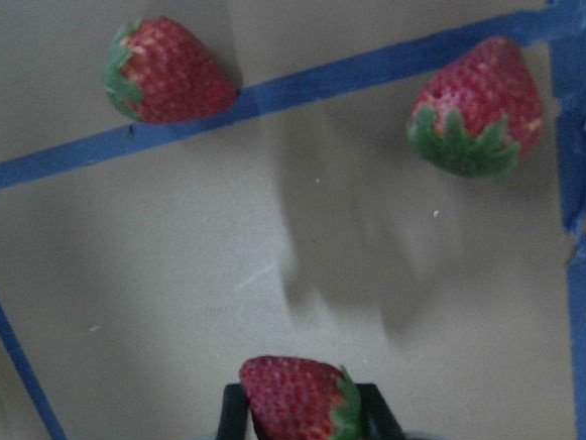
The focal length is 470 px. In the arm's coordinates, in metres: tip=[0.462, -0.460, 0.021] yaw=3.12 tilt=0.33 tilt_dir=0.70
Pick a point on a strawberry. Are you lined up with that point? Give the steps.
Strawberry: at (296, 407)
Spot straight below the gripper: (302, 412)
Error right in the image ~ 0.003 m
Error up in the image ~ 0.022 m
Image right, in the arm's axes = (cos(yaw), sin(yaw)) = (cos(3.12), sin(3.12)) = (-1.000, 0.022)
Image up, in the arm's axes = (-sin(yaw), cos(yaw)) = (-0.022, -1.000)
Move = error right * image right + error up * image up = 0.003 * (-1.000, 0.022) + 0.022 * (-0.022, -1.000) = (-0.003, -0.022) m
New position = tip + move = (0.462, -0.460) + (-0.003, -0.022) = (0.459, -0.482) m
Distance to move = sqrt((-0.003)**2 + (-0.022)**2) = 0.022 m
Lined up (within 0.02 m)? 0.022 >= 0.02, so no
